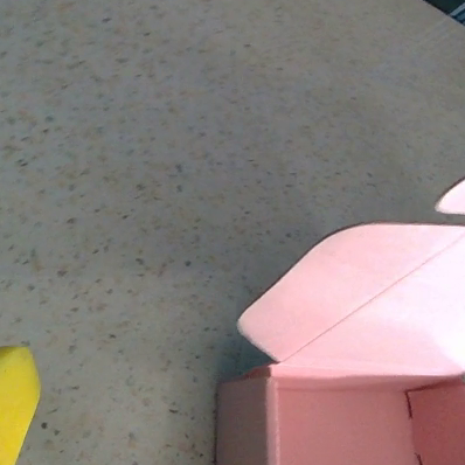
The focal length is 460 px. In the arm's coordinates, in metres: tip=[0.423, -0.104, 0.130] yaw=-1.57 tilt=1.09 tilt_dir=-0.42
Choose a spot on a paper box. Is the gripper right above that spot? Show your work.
Paper box: pixel (394, 311)
Where the gripper would land: (73, 402)
Error right in the image ≈ 0.103 m
Error up in the image ≈ 0.037 m
Image right, in the arm's axes = (cos(yaw), sin(yaw)) = (cos(-1.57), sin(-1.57)) = (0.001, -1.000)
Image up, in the arm's axes = (-sin(yaw), cos(yaw)) = (1.000, 0.001)
Move = error right * image right + error up * image up = 0.103 * (0.001, -1.000) + 0.037 * (1.000, 0.001) = (0.037, -0.103) m
Goal = tip + move = (0.423, -0.104) + (0.037, -0.103) = (0.460, -0.207) m
Distance to move = sqrt(0.037^2 + (-0.103)^2) = 0.109 m
Lined up (within 0.02 m)? 0.109 >= 0.02, so no
